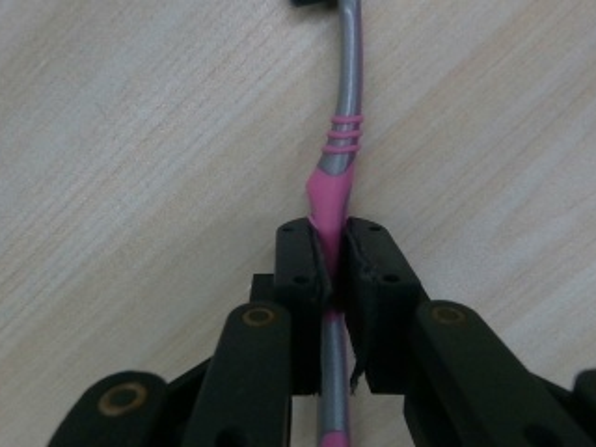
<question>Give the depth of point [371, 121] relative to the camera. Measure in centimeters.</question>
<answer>Close to 10.4 centimeters.</answer>
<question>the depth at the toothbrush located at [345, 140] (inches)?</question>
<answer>It's about 3.4 inches away.</answer>
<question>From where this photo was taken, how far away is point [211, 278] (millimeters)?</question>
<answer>Around 111 millimeters.</answer>
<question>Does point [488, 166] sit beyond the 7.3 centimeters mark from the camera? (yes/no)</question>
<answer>yes</answer>
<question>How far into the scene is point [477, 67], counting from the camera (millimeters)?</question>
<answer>About 101 millimeters from the camera.</answer>
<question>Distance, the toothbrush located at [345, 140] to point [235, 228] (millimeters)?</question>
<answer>~40 millimeters</answer>
